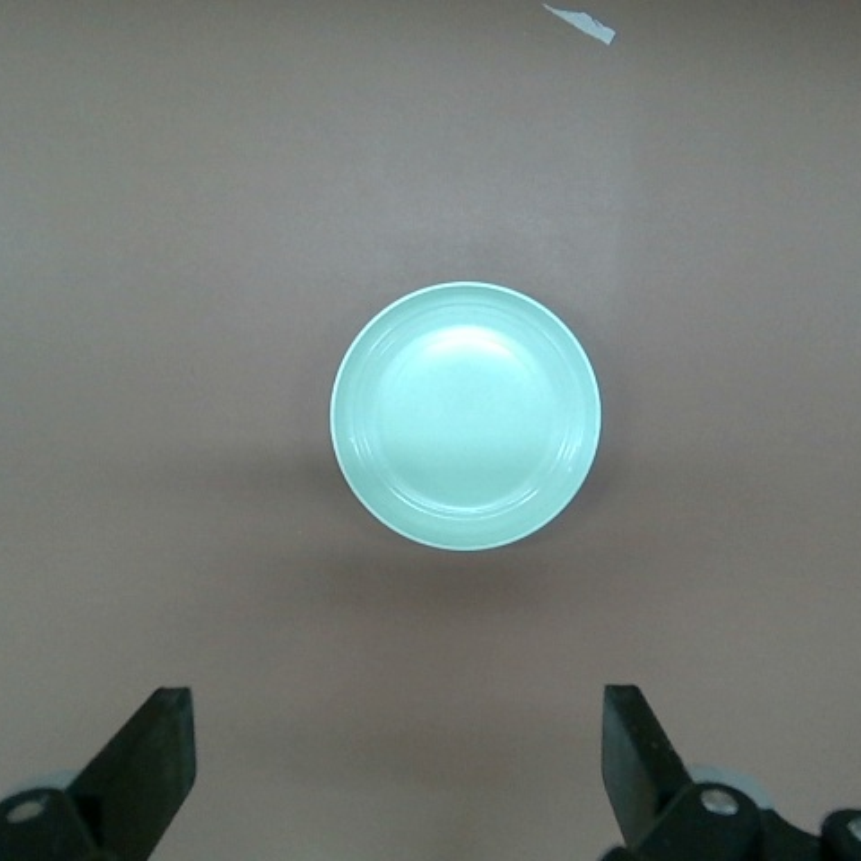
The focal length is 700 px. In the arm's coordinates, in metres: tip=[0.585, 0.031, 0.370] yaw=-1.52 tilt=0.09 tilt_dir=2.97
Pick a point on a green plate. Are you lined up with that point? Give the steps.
Green plate: at (467, 417)
Going straight down, the gripper lands at: (439, 435)
Gap right in the picture ≈ 0.022 m
Gap up in the picture ≈ 0.014 m
Picture right, in the arm's axes = (cos(yaw), sin(yaw)) = (cos(-1.52), sin(-1.52)) = (0.051, -0.999)
Picture up, in the arm's axes = (-sin(yaw), cos(yaw)) = (0.999, 0.051)
Move = gap right × picture right + gap up × picture up = 0.022 × (0.051, -0.999) + 0.014 × (0.999, 0.051) = (0.015, -0.021) m
Goal = tip + move = (0.585, 0.031) + (0.015, -0.021) = (0.600, 0.010) m
Distance to move = √(0.015² + (-0.021)²) = 0.026 m
Lined up (within 0.02 m)? 0.026 ≥ 0.02, so no
